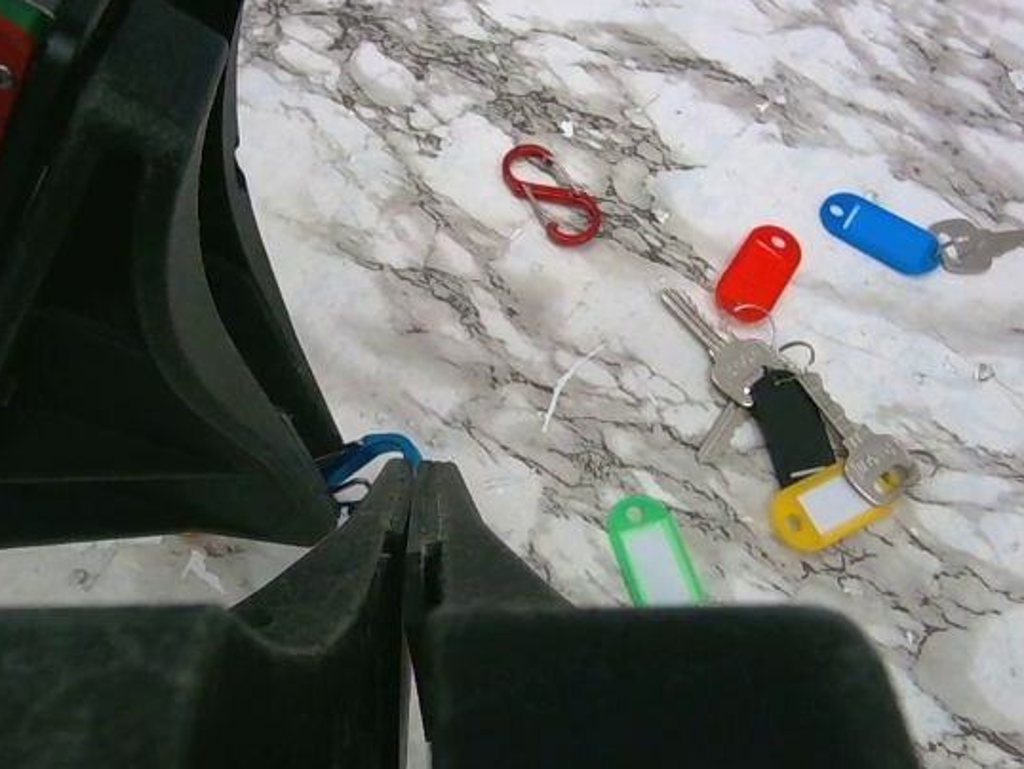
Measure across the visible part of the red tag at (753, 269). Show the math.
True span ≈ 2.1 cm
Endpoints: (736, 257), (783, 289)
Apparent span = √((783 - 736)² + (289 - 257)²) = 57 px
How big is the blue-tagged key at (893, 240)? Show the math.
True span ≈ 4.9 cm
Endpoints: (823, 204), (938, 264)
Apparent span = √((938 - 823)² + (264 - 204)²) = 130 px
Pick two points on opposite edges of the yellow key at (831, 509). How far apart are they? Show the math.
True span ≈ 2.2 cm
Endpoints: (813, 474), (846, 536)
Apparent span = √((846 - 813)² + (536 - 474)²) = 70 px
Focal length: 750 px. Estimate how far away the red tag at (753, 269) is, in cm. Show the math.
Depth = focal length · true span / apparent span = 750 · 2.1 / 57 = 27.6 cm
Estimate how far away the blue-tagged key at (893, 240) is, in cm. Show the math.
Depth = focal length · true span / apparent span = 750 · 4.9 / 130 = 28.3 cm
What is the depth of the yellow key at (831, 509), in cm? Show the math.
Depth = focal length · true span / apparent span = 750 · 2.2 / 70 = 23.6 cm
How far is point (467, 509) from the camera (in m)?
0.114
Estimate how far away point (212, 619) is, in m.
0.034
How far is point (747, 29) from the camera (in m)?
0.337
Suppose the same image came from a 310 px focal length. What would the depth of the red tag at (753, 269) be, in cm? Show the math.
Depth = focal length · true span / apparent span = 310 · 2.1 / 57 = 11.4 cm
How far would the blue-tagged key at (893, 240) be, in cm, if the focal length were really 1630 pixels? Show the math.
Depth = focal length · true span / apparent span = 1630 · 4.9 / 130 = 61.4 cm
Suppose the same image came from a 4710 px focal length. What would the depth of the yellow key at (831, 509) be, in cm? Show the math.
Depth = focal length · true span / apparent span = 4710 · 2.2 / 70 = 148.0 cm
